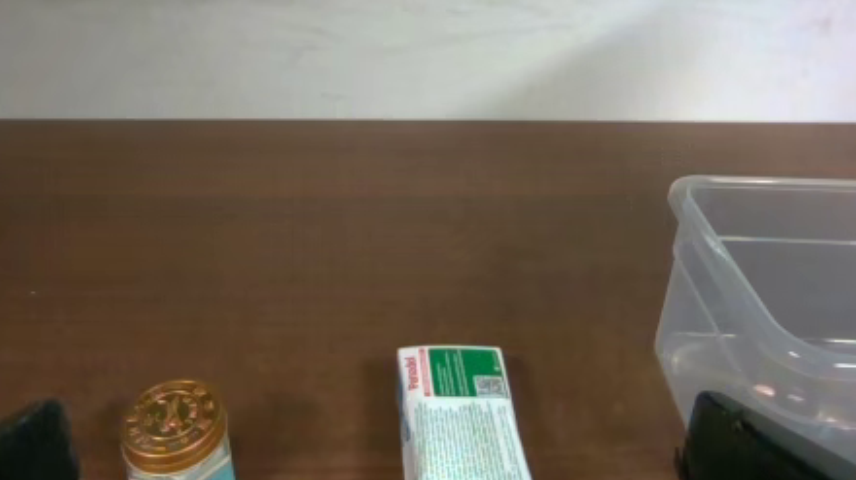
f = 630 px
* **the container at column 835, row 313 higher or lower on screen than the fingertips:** Higher.
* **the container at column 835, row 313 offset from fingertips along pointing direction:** 21.1 cm.
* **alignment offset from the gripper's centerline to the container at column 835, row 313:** Right 24.7 cm, down 13.0 cm.
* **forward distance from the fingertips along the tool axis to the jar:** 10.6 cm.
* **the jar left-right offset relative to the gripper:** Left 8.0 cm.
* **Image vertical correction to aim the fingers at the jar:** Down.
